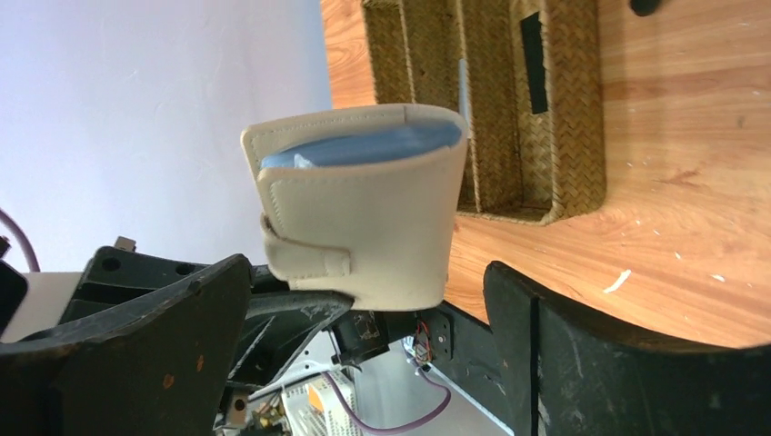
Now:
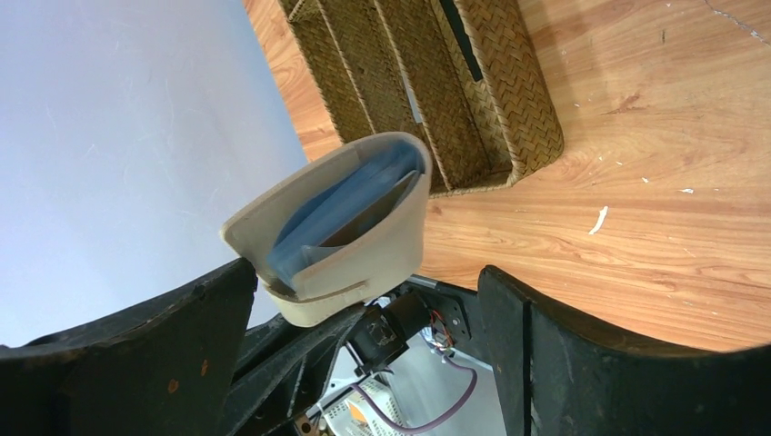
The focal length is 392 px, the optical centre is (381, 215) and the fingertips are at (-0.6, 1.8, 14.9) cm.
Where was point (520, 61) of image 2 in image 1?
[587, 107]
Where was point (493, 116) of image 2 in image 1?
[541, 152]
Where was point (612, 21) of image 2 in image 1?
[692, 93]
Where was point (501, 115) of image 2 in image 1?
[555, 155]
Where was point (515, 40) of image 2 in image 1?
[588, 85]
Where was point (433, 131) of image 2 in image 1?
[479, 150]
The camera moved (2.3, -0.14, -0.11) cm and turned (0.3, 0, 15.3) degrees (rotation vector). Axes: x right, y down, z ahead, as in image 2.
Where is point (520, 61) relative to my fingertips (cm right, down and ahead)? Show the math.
In image 1: (587, 107)
Lens distortion: small
Without the rotation = (587, 107) rotated by (-0.3, 0, -15.3) degrees = (551, 59)
Parallax in x = 551 - 520 = 31 px
Pixels from centre = 551 - 381 = 170 px
Depth = (focal length * move right - pixels from centre * move ahead) / parallax = (392 * 2.3 - 170 * (-0.11)) / 31 = (901.6 - (-18.7)) / 31 = 920.3 / 31 = 29.7 cm
Right of the camera = (x - centre x) * depth / focal length = (520 - 381) * 29.7 / 392 = 10.5 cm
Down from the camera = (y - centre y) * depth / focal length = (61 - 215) * 29.7 / 392 = -11.7 cm
From the fingertips = (right, down, depth) - fingertips = (10.5, -11.7, 29.7) - (-0.6, 1.8, 14.9) = (11.1, -13.5, 14.8) cm
If I closed now, would that point be between the fingertips? no
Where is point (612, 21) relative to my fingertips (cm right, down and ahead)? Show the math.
In image 1: (692, 93)
Lens distortion: small
Without the rotation = (692, 93) rotated by (-0.3, 0, -15.3) degrees = (648, 18)
Parallax in x = 648 - 612 = 36 px
Pixels from centre = 648 - 381 = 267 px
Depth = (focal length * move right - pixels from centre * move ahead) / parallax = (392 * 2.3 - 267 * (-0.11)) / 36 = (901.6 - (-29.37)) / 36 = 930.97 / 36 = 25.9 cm
Right of the camera ≈ 15.5 cm
Down from the camera ≈ -13.1 cm
From the fingertips = (right, down, depth) - fingertips = (15.5, -13.1, 25.9) - (-0.6, 1.8, 14.9) = (16.1, -14.9, 11.0) cm
If I closed now, would that point be between the fingertips? no
